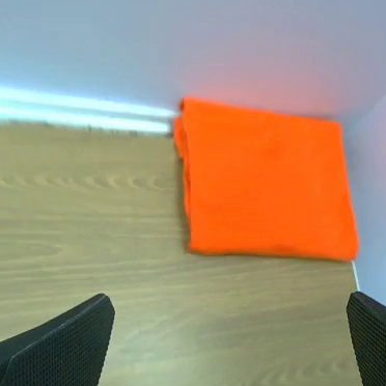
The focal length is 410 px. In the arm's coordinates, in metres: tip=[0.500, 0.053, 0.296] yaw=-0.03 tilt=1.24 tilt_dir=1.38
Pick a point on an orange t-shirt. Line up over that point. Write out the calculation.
Orange t-shirt: at (267, 180)
Spot straight below the gripper: (113, 359)
Error right in the picture ≈ 0.162 m
Error up in the picture ≈ 0.218 m
Picture right, in the arm's axes = (cos(yaw), sin(yaw)) = (cos(-0.03), sin(-0.03)) = (1.000, -0.030)
Picture up, in the arm's axes = (-sin(yaw), cos(yaw)) = (0.030, 1.000)
Move = error right * picture right + error up * picture up = 0.162 * (1.000, -0.030) + 0.218 * (0.030, 1.000) = (0.169, 0.213) m
New position = tip + move = (0.500, 0.053) + (0.169, 0.213) = (0.669, 0.266) m
Distance to move = sqrt(0.169^2 + 0.213^2) = 0.272 m
Already lined up (within 0.02 m)? 0.272 >= 0.02, so no
